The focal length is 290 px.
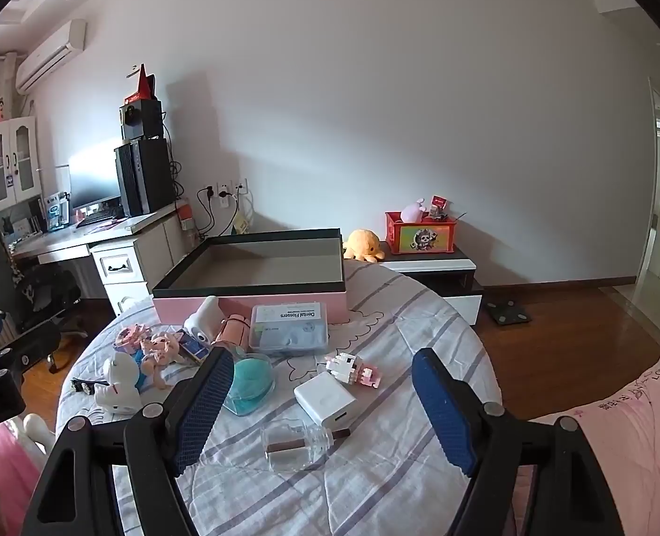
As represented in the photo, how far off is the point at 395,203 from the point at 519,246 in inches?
35.05

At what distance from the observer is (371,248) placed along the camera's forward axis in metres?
1.29

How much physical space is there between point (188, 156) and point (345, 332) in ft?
4.85

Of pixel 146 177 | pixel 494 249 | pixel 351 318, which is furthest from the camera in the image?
pixel 494 249

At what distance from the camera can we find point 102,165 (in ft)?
4.02

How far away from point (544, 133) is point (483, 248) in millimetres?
881

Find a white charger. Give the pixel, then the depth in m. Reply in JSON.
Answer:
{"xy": [324, 400], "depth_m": 0.236}

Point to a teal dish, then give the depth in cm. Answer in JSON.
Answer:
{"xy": [249, 382], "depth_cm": 25.6}

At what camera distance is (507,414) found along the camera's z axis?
0.07 metres

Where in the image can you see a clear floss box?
[289,330]

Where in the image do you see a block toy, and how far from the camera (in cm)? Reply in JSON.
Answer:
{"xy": [355, 370], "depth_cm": 25.5}

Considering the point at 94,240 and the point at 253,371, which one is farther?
the point at 94,240

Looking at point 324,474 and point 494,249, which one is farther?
point 494,249

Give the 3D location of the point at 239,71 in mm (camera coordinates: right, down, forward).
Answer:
(-462, -1040, 1215)

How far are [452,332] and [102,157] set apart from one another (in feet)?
6.09

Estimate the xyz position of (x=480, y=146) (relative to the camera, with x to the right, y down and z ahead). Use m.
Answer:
(0.837, -0.678, 1.361)

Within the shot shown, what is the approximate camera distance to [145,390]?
259mm

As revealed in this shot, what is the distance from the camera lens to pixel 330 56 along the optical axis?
3.934 ft

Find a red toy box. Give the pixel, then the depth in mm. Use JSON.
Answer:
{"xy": [421, 236], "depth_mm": 1351}

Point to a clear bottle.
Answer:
(296,445)

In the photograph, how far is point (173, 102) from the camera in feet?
4.12

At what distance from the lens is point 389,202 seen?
1.50 meters

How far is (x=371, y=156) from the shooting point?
1.41 m
